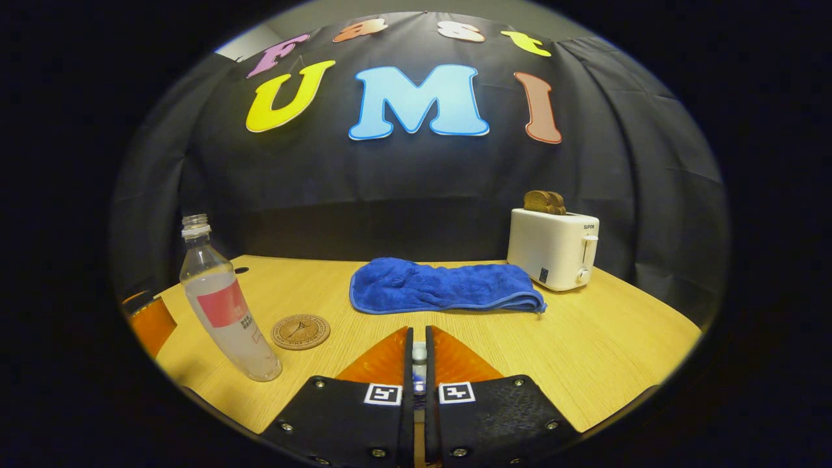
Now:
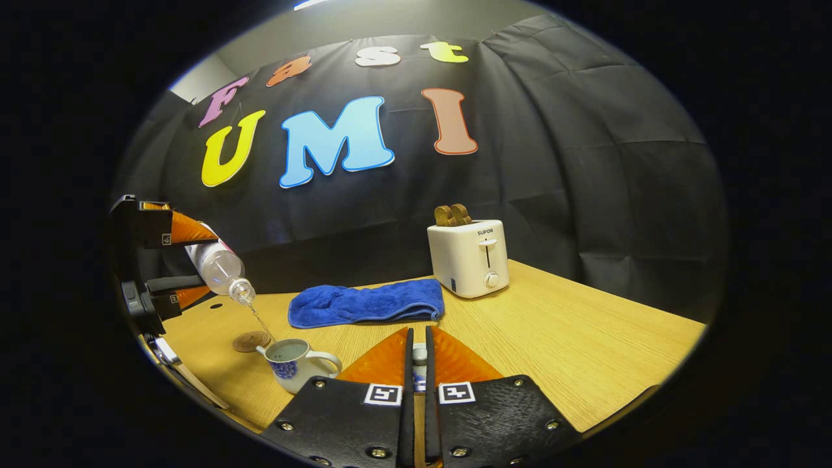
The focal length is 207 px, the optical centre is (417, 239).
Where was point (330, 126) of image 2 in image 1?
[417, 84]
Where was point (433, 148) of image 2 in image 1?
[524, 130]
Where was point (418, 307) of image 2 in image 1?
[523, 297]
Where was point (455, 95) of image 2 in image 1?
[544, 84]
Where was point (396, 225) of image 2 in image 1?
[478, 201]
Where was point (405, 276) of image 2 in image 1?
[473, 257]
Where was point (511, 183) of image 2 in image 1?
[587, 182]
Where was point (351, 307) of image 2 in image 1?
[438, 289]
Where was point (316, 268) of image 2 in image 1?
[377, 237]
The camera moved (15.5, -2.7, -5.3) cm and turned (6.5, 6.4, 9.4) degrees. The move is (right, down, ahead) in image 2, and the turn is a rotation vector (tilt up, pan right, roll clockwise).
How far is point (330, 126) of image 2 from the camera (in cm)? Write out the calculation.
Match in image 1: (417, 84)
Lens distortion: too large to triangulate
Depth ≈ 55.3 cm
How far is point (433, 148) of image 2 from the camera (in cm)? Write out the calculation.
Match in image 1: (524, 130)
Lens distortion: too large to triangulate
Depth ≈ 61.7 cm
